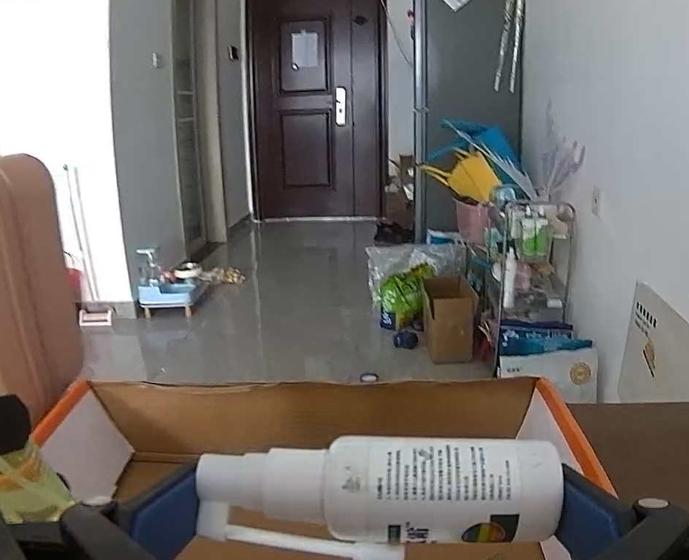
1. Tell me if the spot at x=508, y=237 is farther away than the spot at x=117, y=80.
No.
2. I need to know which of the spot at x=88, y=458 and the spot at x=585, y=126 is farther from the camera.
The more distant is the spot at x=585, y=126.
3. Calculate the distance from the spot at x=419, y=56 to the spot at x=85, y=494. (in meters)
Somewhere around 2.74 m.
